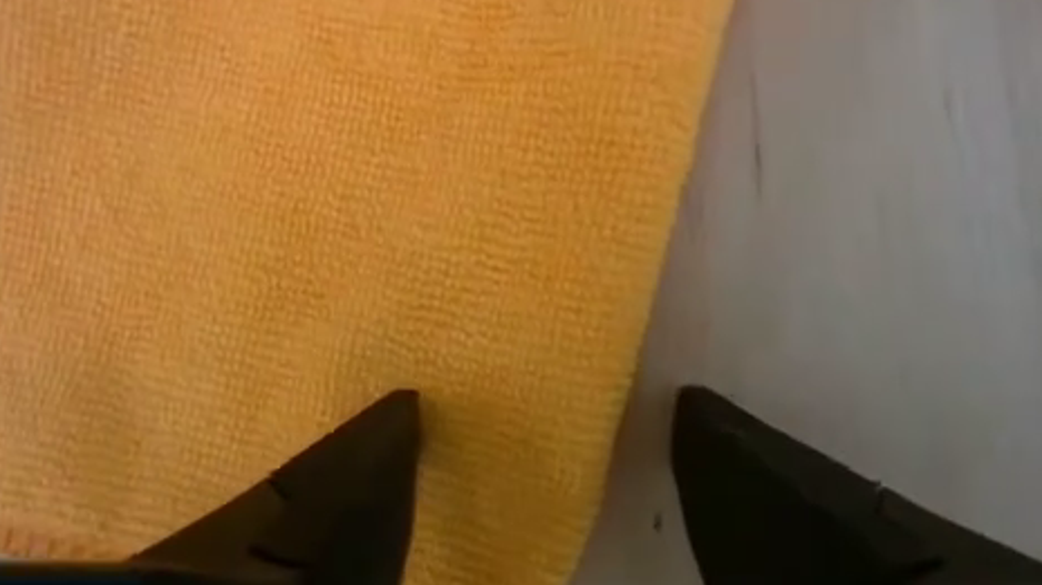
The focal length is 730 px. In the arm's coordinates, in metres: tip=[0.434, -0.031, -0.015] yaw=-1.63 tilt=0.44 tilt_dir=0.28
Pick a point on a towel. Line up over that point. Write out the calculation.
Towel: pixel (225, 155)
Spot straight below the gripper: (550, 431)
Gap right in the image ≈ -0.045 m
Gap up in the image ≈ 0.040 m
Image right, in the arm's axes = (cos(yaw), sin(yaw)) = (cos(-1.63), sin(-1.63)) = (-0.059, -0.998)
Image up, in the arm's axes = (-sin(yaw), cos(yaw)) = (0.998, -0.059)
Move = gap right * image right + gap up * image up = -0.045 * (-0.059, -0.998) + 0.040 * (0.998, -0.059) = (0.043, 0.043) m
Goal = tip + move = (0.434, -0.031) + (0.043, 0.043) = (0.477, 0.012) m
Distance to move = sqrt(0.043^2 + 0.043^2) = 0.061 m
Lined up to begin with (within 0.02 m)? 0.061 >= 0.02, so no
